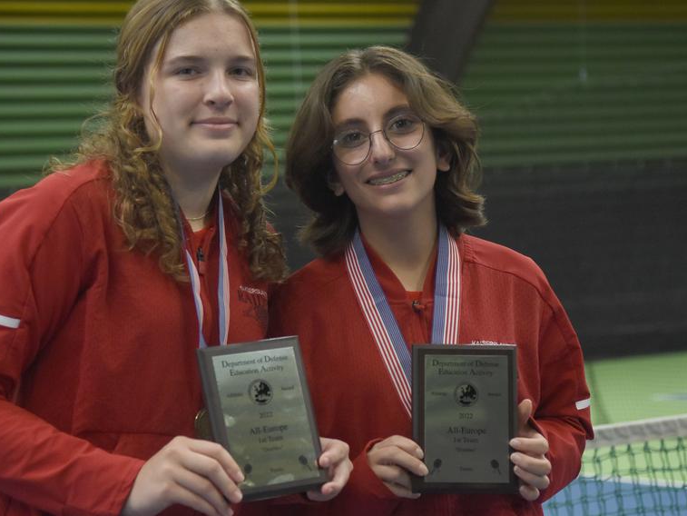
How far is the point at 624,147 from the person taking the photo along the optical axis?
10400 millimetres

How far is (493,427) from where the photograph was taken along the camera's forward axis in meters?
2.04

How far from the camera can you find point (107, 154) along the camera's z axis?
1969mm

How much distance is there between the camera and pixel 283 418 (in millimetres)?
1870

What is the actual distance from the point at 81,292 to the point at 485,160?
8.09m

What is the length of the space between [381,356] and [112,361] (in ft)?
1.97

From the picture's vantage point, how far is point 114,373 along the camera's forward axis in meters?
1.85

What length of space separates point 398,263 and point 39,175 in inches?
257

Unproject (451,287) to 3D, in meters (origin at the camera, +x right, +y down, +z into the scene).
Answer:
(0.23, 0.06, 2.26)

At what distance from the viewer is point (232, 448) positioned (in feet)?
5.91

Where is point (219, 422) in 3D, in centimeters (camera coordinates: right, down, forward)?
(-21, 28, 180)

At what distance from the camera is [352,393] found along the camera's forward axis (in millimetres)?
2195

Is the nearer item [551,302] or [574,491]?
[551,302]

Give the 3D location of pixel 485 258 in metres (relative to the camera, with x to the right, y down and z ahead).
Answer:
(0.32, 0.00, 2.36)

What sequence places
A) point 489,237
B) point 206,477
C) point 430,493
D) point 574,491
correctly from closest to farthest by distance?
point 206,477
point 430,493
point 574,491
point 489,237

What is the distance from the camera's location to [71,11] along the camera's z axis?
8669 millimetres

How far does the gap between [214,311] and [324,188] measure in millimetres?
549

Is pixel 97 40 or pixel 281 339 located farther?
pixel 97 40

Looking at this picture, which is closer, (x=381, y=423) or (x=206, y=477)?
(x=206, y=477)

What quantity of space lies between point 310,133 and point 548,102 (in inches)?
320

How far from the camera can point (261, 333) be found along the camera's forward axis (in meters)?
2.14

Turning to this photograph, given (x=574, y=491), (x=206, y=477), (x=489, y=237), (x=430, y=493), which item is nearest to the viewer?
(x=206, y=477)

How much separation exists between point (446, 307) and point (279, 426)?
54 cm
